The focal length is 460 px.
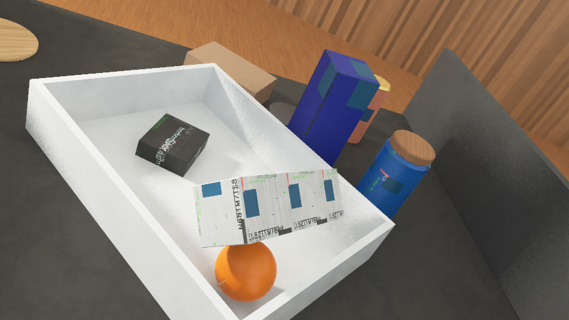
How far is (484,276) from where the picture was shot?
747 millimetres

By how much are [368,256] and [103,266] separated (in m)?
0.344

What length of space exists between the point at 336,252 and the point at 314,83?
0.252m

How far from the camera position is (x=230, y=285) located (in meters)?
0.486

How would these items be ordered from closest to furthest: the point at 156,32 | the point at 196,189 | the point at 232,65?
the point at 196,189
the point at 232,65
the point at 156,32

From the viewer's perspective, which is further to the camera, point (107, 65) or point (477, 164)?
point (477, 164)

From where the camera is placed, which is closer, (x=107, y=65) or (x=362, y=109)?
(x=362, y=109)

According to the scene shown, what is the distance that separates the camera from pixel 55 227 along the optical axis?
505 mm

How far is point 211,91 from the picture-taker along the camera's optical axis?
78.7 cm

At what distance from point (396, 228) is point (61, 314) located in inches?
19.96

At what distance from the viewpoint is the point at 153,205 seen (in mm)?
581

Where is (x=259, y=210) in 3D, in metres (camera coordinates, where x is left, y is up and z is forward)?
(0.025, -0.050, 0.457)

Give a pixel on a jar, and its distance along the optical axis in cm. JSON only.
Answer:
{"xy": [396, 171], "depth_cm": 67.0}

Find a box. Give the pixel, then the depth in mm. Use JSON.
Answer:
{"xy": [172, 145], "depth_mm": 643}

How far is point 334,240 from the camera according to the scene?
666 mm

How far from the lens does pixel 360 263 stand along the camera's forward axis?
0.635 metres

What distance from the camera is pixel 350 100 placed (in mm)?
670

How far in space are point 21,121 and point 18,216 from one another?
168mm

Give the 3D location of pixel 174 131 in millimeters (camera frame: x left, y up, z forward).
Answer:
(159, 42, 670)
